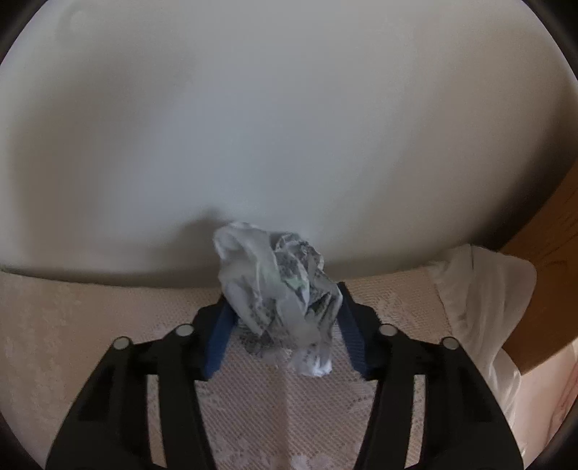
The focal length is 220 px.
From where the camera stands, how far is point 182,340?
6.8 centimetres

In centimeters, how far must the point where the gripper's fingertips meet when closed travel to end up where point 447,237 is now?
12.9

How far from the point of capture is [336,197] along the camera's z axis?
0.326 feet

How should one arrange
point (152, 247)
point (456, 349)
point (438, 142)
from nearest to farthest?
point (456, 349) → point (438, 142) → point (152, 247)

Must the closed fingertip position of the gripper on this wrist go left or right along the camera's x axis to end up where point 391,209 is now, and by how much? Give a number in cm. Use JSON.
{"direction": "right", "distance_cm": 5.7}

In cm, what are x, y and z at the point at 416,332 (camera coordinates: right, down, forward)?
(7.8, 5.7, 10.5)

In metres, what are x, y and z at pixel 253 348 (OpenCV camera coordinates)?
(-0.015, 0.053, 0.095)

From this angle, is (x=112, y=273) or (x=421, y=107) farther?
(x=112, y=273)

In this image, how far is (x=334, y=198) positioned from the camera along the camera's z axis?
0.327 ft

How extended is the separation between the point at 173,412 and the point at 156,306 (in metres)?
0.09

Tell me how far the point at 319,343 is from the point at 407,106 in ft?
0.35

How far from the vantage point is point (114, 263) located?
4.40 inches

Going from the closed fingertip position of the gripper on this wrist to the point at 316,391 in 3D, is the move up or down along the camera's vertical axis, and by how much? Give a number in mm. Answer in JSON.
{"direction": "down", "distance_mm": 43}

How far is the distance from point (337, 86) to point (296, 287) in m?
0.08

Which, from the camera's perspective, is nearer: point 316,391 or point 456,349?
point 456,349

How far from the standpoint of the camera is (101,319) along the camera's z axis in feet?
0.34

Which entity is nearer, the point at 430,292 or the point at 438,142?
the point at 438,142

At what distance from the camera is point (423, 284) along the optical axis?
0.12 m

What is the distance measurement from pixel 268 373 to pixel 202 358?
0.148 feet

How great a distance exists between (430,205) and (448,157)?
0.03 m

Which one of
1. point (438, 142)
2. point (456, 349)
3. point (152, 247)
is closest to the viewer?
point (456, 349)

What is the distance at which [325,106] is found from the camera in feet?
0.22

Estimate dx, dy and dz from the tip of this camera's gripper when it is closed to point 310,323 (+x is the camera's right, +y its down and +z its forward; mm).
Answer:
(11, 2, -42)

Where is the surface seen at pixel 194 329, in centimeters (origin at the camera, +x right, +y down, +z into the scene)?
(-3.5, 3.6, 7.5)

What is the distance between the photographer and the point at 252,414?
0.272 feet

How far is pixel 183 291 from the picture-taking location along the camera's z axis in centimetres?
12.1
